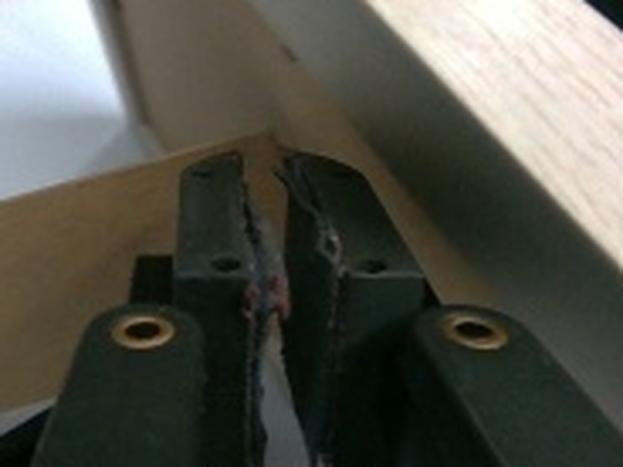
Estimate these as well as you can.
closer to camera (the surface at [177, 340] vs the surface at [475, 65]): surface at [177, 340]
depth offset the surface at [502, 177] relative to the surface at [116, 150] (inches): -8.2
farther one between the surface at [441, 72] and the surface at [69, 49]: surface at [69, 49]
